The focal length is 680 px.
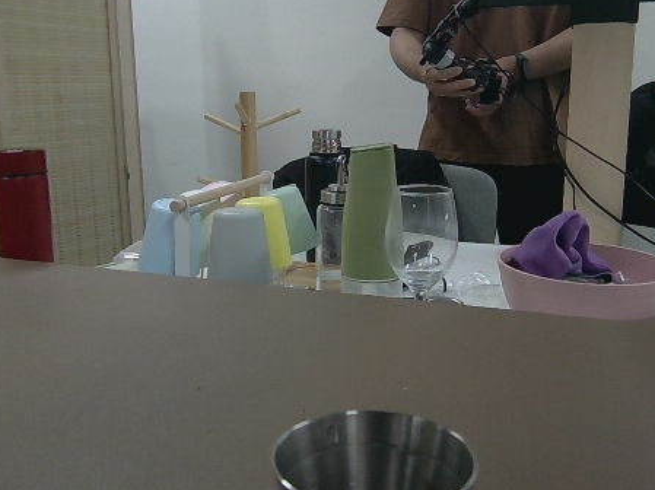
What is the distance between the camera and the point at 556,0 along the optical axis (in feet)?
3.548

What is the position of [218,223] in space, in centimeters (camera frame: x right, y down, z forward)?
(-12.1, -2.4, 75.3)

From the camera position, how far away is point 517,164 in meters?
1.544

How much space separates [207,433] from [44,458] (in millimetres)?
88

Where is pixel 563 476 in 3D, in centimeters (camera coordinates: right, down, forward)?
(12.2, 11.9, 35.3)

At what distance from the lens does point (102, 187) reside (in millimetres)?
1933

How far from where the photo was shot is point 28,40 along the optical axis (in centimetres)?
165.5

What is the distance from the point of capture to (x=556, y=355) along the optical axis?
1.657 ft

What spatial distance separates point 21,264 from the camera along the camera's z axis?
29.98 inches

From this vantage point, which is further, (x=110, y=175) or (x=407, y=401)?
(x=110, y=175)

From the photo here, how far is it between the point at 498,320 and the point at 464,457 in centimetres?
43.3

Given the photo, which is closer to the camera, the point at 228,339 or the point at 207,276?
the point at 228,339

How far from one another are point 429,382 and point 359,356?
65 millimetres

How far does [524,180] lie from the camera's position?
1.555 metres

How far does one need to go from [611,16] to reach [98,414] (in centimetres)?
98.8

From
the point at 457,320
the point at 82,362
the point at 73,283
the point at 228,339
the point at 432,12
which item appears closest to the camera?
the point at 82,362

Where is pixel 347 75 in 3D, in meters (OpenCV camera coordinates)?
(0.077, -0.643, 2.540)

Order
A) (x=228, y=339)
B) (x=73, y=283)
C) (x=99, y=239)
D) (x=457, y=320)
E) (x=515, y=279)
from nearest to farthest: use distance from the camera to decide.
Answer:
(x=228, y=339) < (x=457, y=320) < (x=73, y=283) < (x=515, y=279) < (x=99, y=239)

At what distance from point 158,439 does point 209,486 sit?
0.059 metres

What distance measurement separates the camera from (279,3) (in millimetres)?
2557

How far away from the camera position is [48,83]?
172.5 cm

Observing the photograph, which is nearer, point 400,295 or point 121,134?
point 400,295

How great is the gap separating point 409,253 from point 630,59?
63.4 centimetres
